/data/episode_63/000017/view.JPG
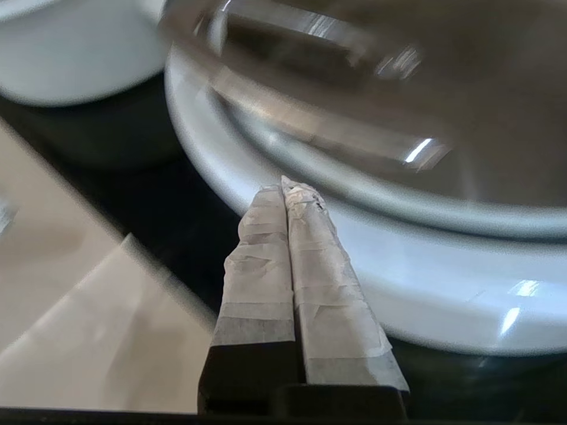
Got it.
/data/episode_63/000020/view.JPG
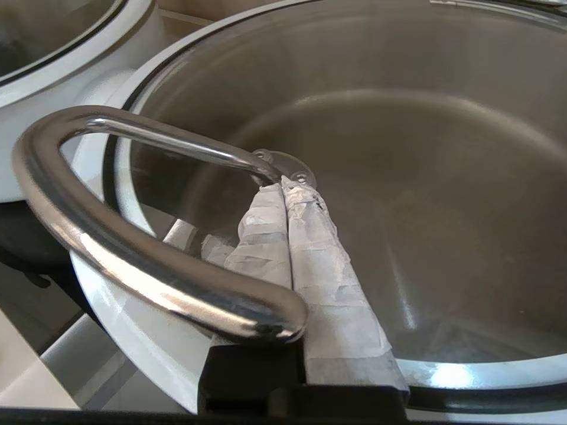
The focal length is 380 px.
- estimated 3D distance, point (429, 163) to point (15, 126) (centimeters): 34.5
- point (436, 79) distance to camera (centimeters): 30.8
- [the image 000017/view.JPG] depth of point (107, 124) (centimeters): 36.1
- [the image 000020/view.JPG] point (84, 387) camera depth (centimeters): 24.4
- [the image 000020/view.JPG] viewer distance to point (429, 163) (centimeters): 30.5
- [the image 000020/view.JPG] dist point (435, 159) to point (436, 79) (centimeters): 6.4
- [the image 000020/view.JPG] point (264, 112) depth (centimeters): 31.3
